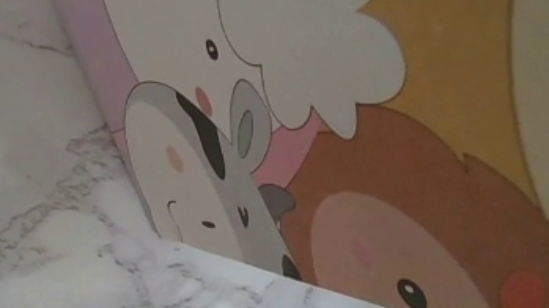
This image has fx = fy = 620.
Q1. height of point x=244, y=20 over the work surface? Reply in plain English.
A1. Point x=244, y=20 is 2.7 inches above the work surface.

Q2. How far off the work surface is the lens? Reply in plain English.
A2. The lens's height over the work surface is 5.7 inches.

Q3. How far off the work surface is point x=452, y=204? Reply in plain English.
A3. Measured up from the work surface, point x=452, y=204 is at 3.8 inches.

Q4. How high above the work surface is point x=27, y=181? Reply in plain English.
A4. Relative to the work surface, the height of point x=27, y=181 is 0.0 inches.

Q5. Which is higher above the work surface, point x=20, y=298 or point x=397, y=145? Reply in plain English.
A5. Of point x=20, y=298 and point x=397, y=145, point x=397, y=145 is higher.

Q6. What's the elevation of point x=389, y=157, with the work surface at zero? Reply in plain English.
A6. Relative to the work surface, the height of point x=389, y=157 is 3.5 inches.

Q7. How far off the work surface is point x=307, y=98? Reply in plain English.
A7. Relative to the work surface, the height of point x=307, y=98 is 3.1 inches.

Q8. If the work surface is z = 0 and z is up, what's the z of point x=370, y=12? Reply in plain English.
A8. Relative to the work surface, the height of point x=370, y=12 is 3.7 inches.

